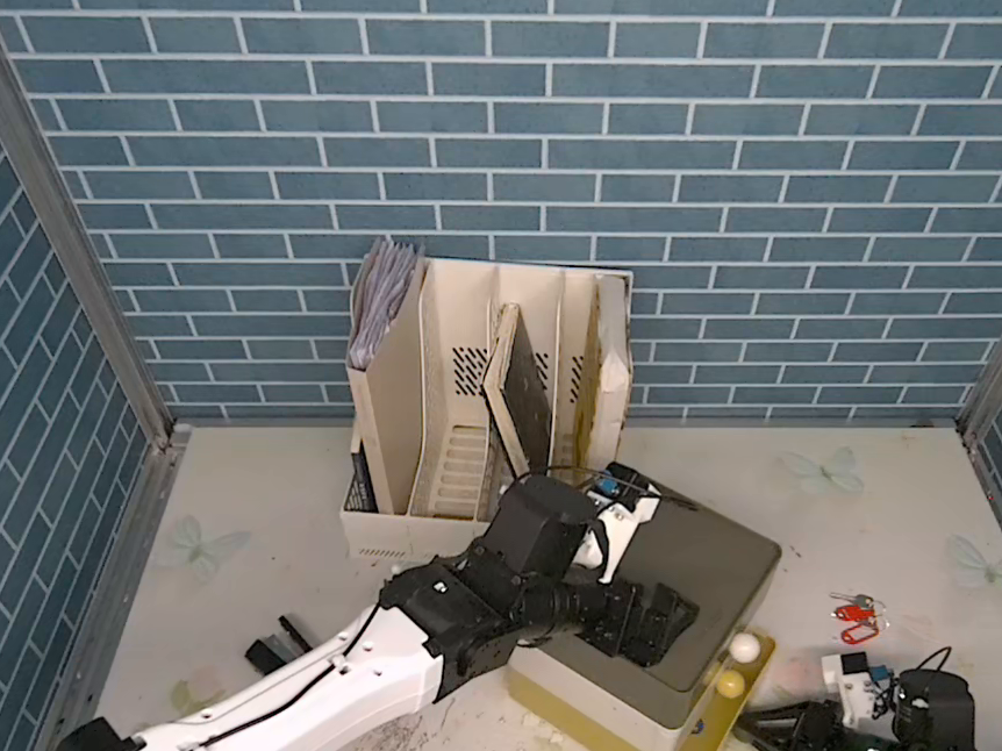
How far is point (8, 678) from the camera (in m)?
0.921
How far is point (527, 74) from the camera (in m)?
0.890
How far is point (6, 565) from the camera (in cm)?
91.4
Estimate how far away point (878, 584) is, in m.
1.068
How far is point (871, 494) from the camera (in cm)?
116.4
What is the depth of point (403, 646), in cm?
53.9
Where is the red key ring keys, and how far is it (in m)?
(860, 609), 1.049 m
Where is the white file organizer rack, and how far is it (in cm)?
(485, 377), 99.3 cm
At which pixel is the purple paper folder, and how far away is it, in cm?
(386, 274), 96.5 cm
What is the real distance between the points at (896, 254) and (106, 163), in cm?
93.8
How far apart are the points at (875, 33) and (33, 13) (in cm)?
83.6
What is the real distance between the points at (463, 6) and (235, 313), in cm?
49.1
